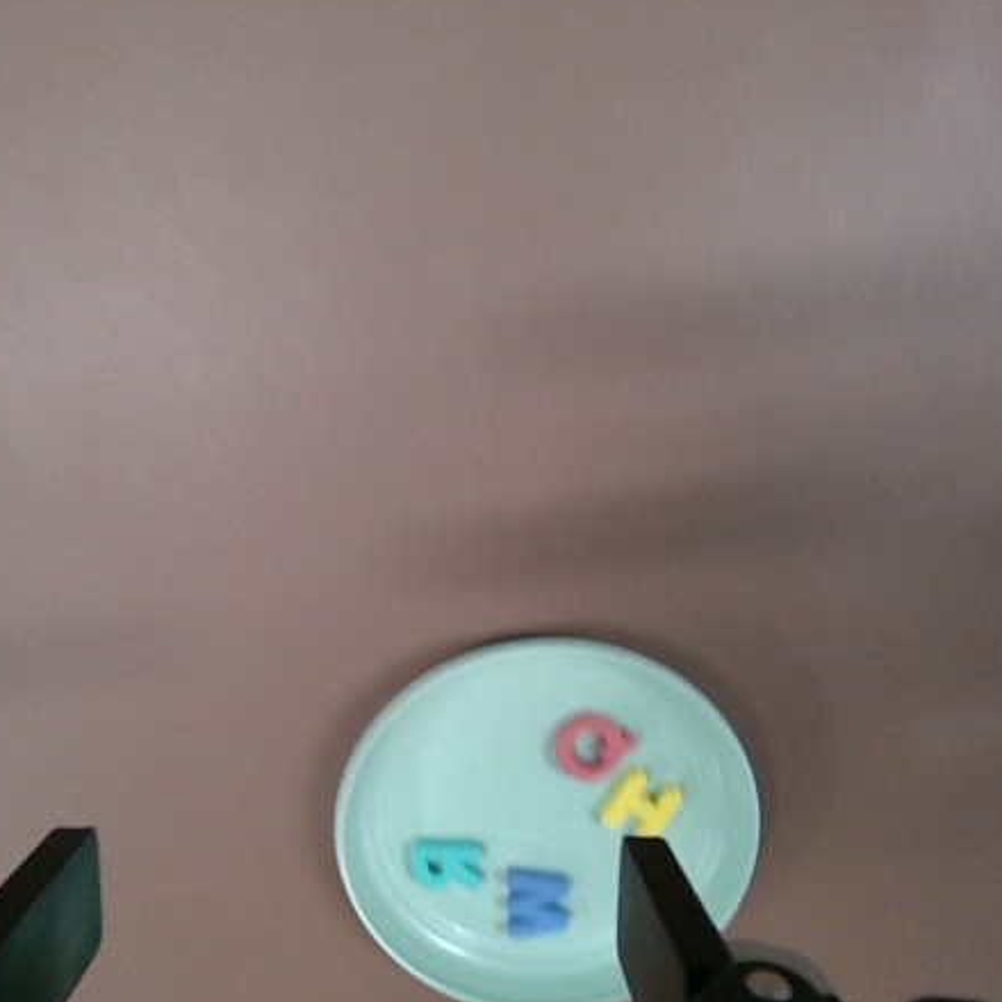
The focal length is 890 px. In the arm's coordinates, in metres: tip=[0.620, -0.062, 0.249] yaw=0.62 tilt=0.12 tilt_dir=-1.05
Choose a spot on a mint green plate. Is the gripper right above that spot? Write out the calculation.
Mint green plate: pixel (452, 764)
Spot straight below the gripper: (401, 566)
Offset right in the image ≈ 0.023 m
Offset up in the image ≈ -0.100 m
Image right, in the arm's axes = (cos(yaw), sin(yaw)) = (cos(0.62), sin(0.62)) = (0.814, 0.581)
Image up, in the arm's axes = (-sin(yaw), cos(yaw)) = (-0.581, 0.814)
Move = offset right * image right + offset up * image up = 0.023 * (0.814, 0.581) + (-0.100) * (-0.581, 0.814) = (0.077, -0.068) m
Target = tip + move = (0.620, -0.062) + (0.077, -0.068) = (0.697, -0.130) m
Length of the move = sqrt(0.077^2 + (-0.068)^2) = 0.103 m
Lined up (within 0.02 m)? 0.103 >= 0.02, so no
